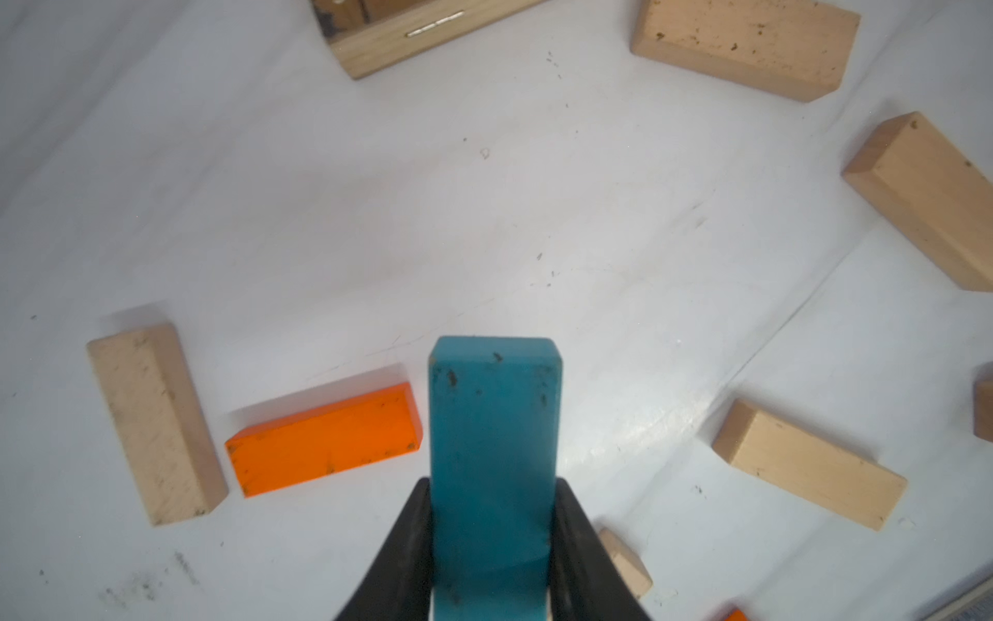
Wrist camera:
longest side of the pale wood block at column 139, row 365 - 8.8 centimeters
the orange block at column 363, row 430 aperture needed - 3.0 centimeters
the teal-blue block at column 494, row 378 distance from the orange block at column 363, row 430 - 11.4 centimeters
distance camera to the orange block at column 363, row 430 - 16.4 centimeters
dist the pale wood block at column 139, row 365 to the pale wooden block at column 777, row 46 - 30.8 centimeters
